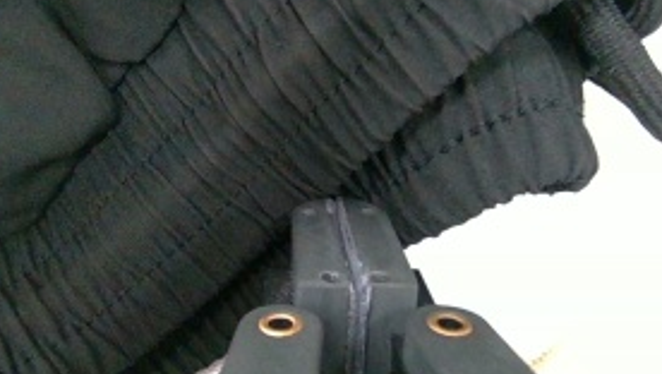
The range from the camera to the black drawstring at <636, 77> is 103mm.
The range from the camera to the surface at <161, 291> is 102mm.
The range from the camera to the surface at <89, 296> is 100mm.
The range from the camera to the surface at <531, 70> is 101mm.
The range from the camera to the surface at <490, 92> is 100mm.
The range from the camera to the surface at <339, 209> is 99mm.
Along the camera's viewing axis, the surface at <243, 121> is 95mm out.
